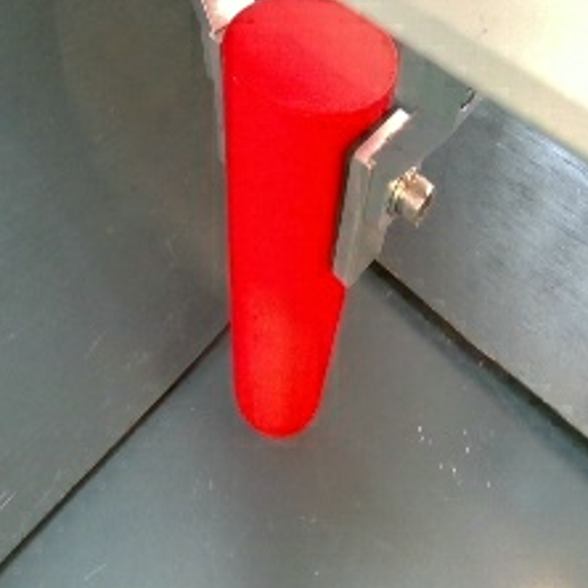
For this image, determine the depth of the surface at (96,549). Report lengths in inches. 7.4 in
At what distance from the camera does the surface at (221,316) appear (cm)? 23.8 cm
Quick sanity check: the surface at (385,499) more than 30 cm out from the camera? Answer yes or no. no
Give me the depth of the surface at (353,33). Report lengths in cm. 12.4 cm
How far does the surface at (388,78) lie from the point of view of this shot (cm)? 11.5 cm
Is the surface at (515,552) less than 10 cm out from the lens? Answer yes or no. no
